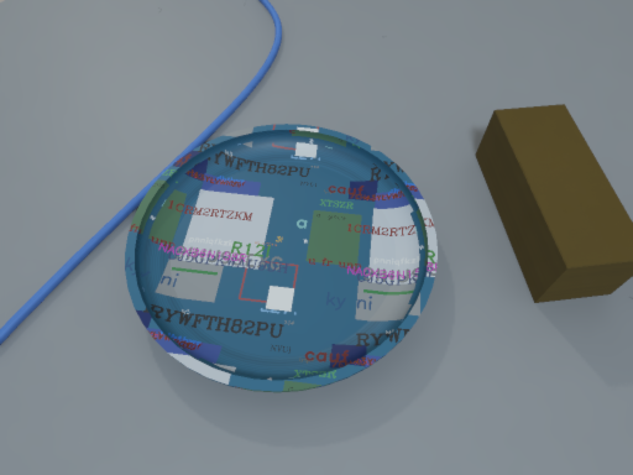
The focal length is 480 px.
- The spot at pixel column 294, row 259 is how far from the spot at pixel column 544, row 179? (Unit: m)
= 0.13
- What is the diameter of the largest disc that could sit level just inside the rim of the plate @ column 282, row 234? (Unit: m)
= 0.15
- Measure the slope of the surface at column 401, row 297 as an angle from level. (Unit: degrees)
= 27
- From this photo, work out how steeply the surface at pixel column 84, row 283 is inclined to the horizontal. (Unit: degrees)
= 0
